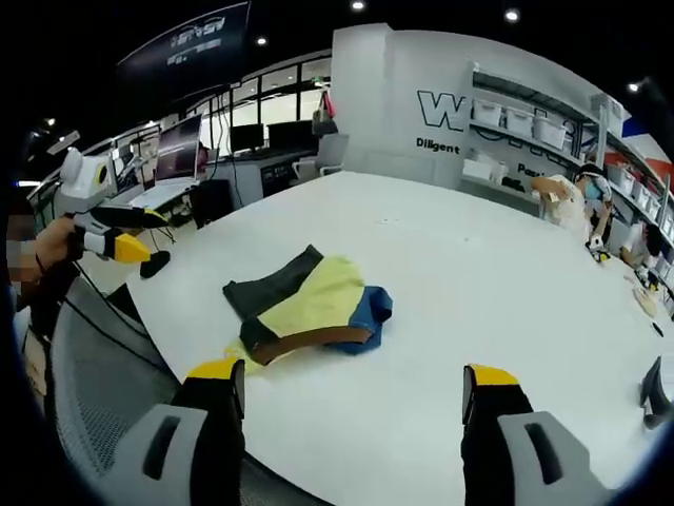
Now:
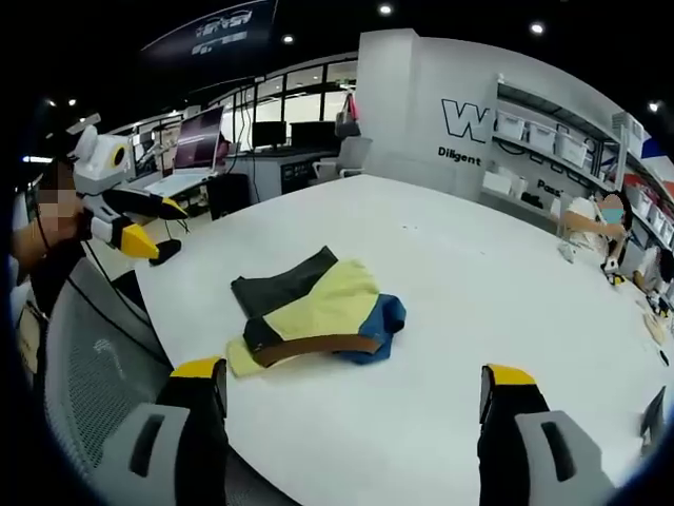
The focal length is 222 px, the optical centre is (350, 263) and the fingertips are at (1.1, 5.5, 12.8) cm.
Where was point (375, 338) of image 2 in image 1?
[365, 328]
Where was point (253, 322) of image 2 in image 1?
[248, 323]
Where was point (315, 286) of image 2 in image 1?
[304, 283]
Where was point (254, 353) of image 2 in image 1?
[251, 353]
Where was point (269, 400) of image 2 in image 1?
[269, 396]
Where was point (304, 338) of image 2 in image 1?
[298, 334]
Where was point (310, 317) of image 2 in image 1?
[301, 313]
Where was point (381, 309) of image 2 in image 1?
[368, 300]
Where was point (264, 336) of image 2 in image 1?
[260, 335]
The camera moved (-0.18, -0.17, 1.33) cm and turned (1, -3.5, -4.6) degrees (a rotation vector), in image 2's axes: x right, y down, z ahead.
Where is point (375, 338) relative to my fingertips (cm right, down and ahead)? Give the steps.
Match in image 1: (365, 328)
Lens distortion: small
With the camera's turn undone = (365, 328) rotated by (-1, 3.5, 4.6) degrees = (373, 334)
Disparity in y = 334 - 338 = -4 px, too small to triangulate
Depth: about 24.9 cm
Right of the camera: about 2.9 cm
Down from the camera: about 8.8 cm
From the fingertips = (right, down, depth) - fingertips = (2.9, 8.8, 24.9) - (1.1, 5.5, 12.8) = (1.8, 3.3, 12.1) cm
If I closed now, would that point be between the fingertips? no
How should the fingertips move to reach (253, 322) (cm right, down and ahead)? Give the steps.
Match in image 1: (248, 323)
Lens distortion: small
With the camera's turn undone = (248, 323) rotated by (-1, 3.5, 4.6) degrees = (259, 318)
Disparity in x = 259 - 253 = 6 px, too small to triangulate
Depth: about 24.0 cm
Right of the camera: about -11.5 cm
Down from the camera: about 6.9 cm
From the fingertips = (right, down, depth) - fingertips = (-11.5, 6.9, 24.0) - (1.1, 5.5, 12.8) = (-12.6, 1.4, 11.2) cm
If I closed now, would that point be between the fingertips? no
